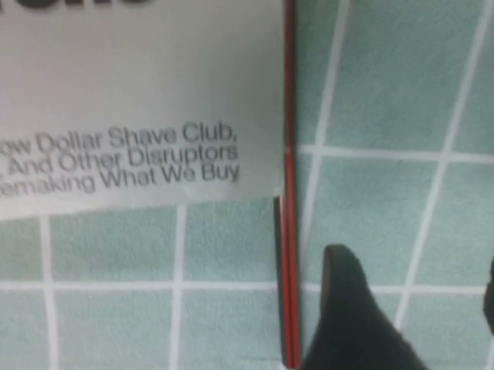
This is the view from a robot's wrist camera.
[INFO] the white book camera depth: 0.103m
